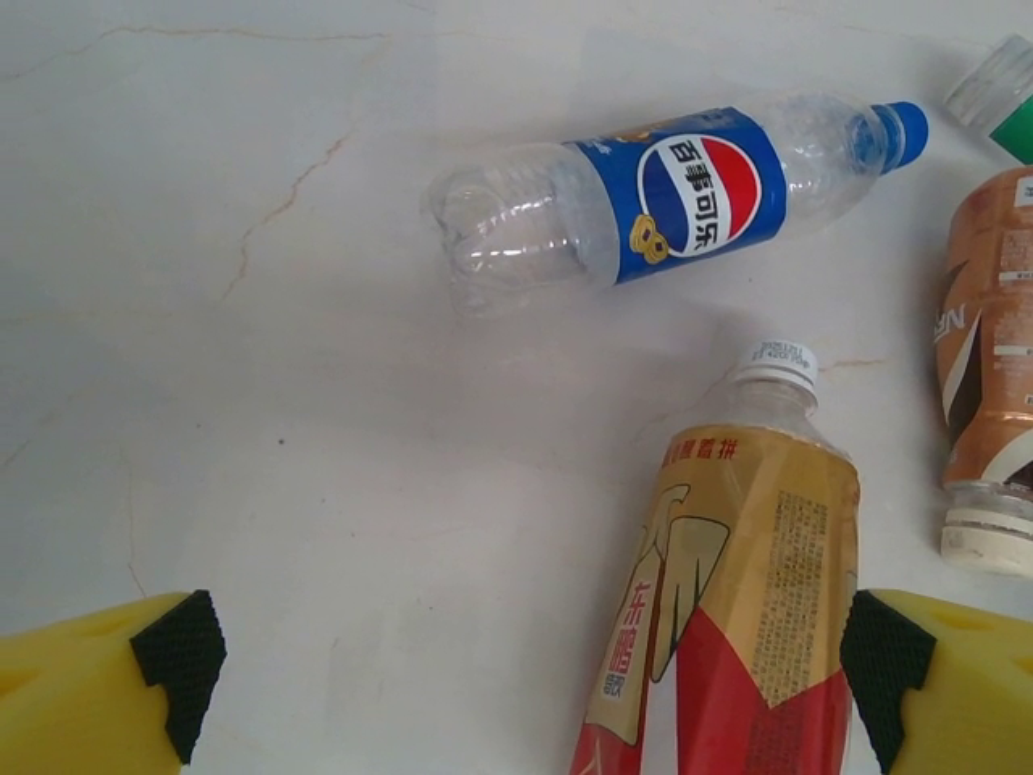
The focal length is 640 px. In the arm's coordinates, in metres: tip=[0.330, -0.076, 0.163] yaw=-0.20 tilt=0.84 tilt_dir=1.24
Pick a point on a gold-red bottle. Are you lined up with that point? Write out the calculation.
Gold-red bottle: at (727, 614)
Where the gripper would land if lowered vertically: (468, 633)
Error right in the picture ~ 0.069 m
Error up in the picture ~ 0.004 m
Picture right, in the arm's axes = (cos(yaw), sin(yaw)) = (cos(-0.20), sin(-0.20)) = (0.980, -0.199)
Picture up, in the arm's axes = (-sin(yaw), cos(yaw)) = (0.199, 0.980)
Move = error right * picture right + error up * picture up = 0.069 * (0.980, -0.199) + 0.004 * (0.199, 0.980) = (0.068, -0.010) m
Goal = tip + move = (0.330, -0.076) + (0.068, -0.010) = (0.398, -0.086) m
Length of the move = sqrt(0.068**2 + (-0.010)**2) = 0.069 m
Lined up (within 0.02 m)? 0.069 >= 0.02, so no
